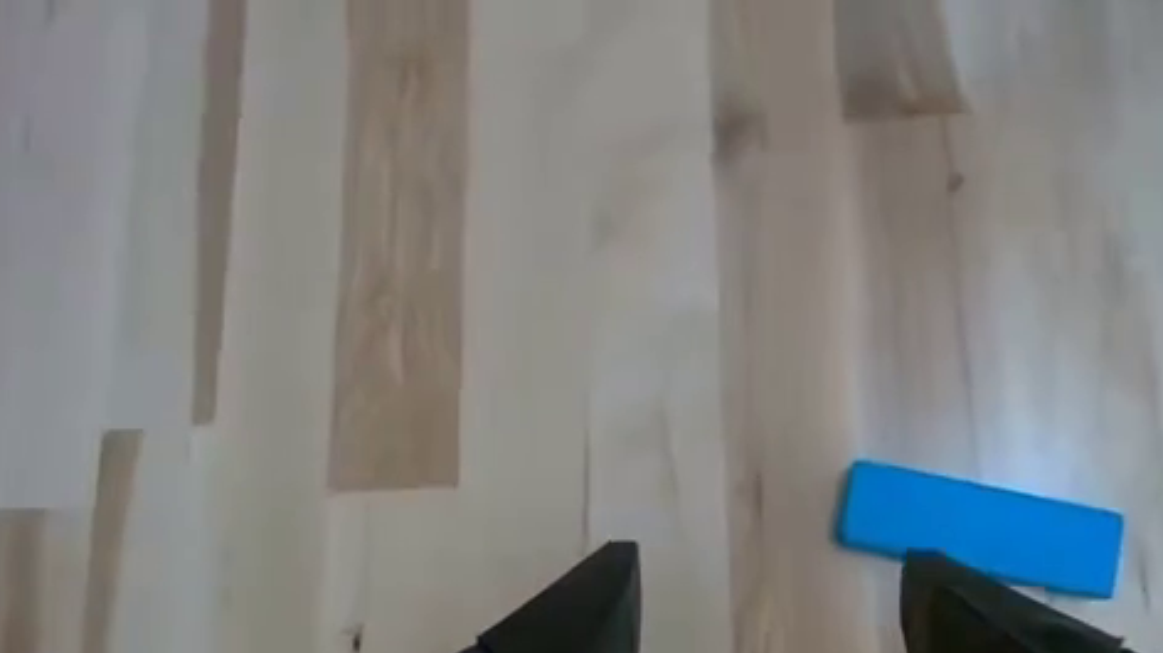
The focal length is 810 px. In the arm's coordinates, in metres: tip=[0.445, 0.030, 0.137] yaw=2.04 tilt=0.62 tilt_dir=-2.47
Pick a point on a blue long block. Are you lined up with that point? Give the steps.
Blue long block: at (981, 531)
Spot straight below the gripper: (799, 616)
Error right in the image ≈ 0.052 m
Error up in the image ≈ 0.022 m
Image right, in the arm's axes = (cos(yaw), sin(yaw)) = (cos(2.04), sin(2.04)) = (-0.452, 0.892)
Image up, in the arm's axes = (-sin(yaw), cos(yaw)) = (-0.892, -0.452)
Move = error right × image right + error up × image up = 0.052 × (-0.452, 0.892) + 0.022 × (-0.892, -0.452) = (-0.043, 0.036) m
Goal = tip + move = (0.445, 0.030) + (-0.043, 0.036) = (0.402, 0.066) m
Distance to move = √((-0.043)² + 0.036²) = 0.056 m
Lined up (within 0.02 m)? 0.056 ≥ 0.02, so no
